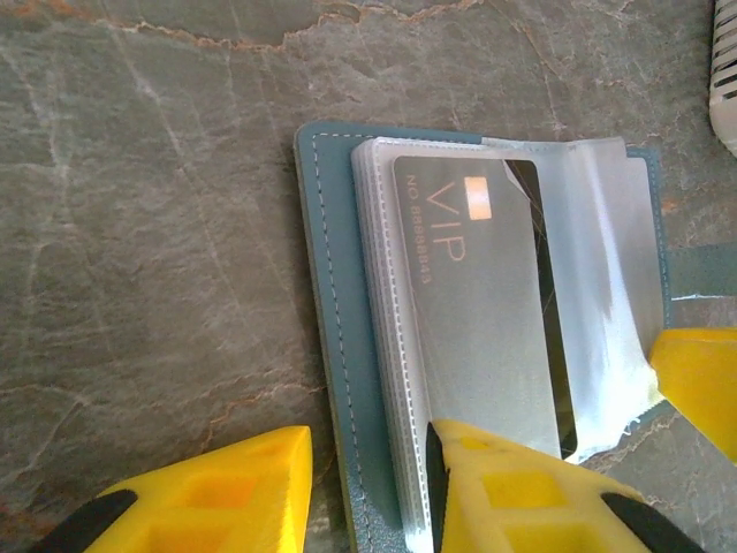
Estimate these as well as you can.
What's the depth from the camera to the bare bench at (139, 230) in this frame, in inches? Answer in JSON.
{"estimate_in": 3.3}
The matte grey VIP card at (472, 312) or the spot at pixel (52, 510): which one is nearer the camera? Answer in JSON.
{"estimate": "spot at pixel (52, 510)"}
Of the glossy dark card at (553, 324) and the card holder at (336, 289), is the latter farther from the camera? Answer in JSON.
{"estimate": false}
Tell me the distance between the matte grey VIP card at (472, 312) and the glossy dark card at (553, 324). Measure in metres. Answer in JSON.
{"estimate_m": 0.033}
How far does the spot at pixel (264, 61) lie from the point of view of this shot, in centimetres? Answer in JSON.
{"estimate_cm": 10.0}
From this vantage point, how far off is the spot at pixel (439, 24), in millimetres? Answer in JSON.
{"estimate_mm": 132}
